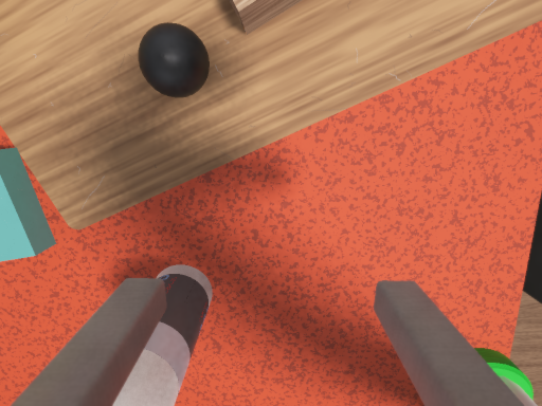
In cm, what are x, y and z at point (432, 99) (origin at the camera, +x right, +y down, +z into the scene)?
(11.5, -7.4, 21.1)

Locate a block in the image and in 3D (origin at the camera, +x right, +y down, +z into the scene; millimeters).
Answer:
(20, 211), at (-186, 7, 220)

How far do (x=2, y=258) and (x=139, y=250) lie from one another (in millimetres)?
98

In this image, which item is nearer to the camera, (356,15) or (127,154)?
(356,15)

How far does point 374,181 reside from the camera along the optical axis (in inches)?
9.00

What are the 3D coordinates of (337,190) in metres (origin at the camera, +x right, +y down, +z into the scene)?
(0.052, -0.010, 0.231)

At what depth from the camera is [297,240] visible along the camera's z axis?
24.4 cm

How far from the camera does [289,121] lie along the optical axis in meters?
0.217

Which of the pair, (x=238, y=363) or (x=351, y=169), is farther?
(x=238, y=363)

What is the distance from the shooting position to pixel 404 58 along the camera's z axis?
204mm

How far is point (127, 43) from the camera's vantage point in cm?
20.4

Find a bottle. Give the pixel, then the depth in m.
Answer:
(169,340), 0.176 m

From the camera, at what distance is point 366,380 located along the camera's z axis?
0.283 metres

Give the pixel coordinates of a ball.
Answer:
(174,59)

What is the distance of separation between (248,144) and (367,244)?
0.126m

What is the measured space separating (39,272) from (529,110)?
1.338 feet

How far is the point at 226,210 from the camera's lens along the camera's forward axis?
0.779 ft

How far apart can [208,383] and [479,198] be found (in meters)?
0.291

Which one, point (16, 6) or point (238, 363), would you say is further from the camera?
point (238, 363)

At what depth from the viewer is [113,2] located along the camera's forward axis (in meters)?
0.197
